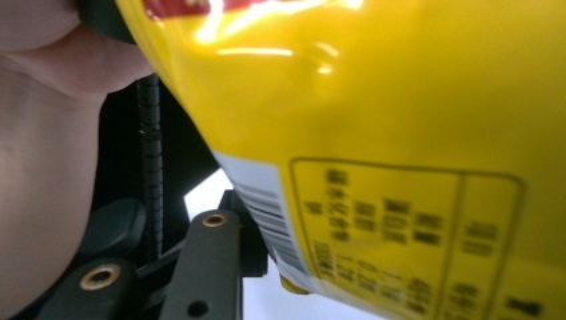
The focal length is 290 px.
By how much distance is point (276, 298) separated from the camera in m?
0.241

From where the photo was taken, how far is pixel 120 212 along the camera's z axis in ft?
0.880

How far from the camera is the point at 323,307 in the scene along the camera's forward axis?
21.5cm

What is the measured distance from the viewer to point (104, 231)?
24.9 cm

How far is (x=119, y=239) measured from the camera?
24.2 centimetres

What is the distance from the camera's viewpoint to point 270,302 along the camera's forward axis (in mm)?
242

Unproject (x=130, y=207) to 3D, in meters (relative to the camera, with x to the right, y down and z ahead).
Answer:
(-0.144, 0.045, 0.274)

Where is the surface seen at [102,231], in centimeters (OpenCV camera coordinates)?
(-15.6, 6.2, 24.9)

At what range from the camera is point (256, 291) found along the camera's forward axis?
10.07 inches

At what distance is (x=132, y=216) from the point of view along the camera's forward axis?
0.263 meters

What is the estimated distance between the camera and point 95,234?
0.248m
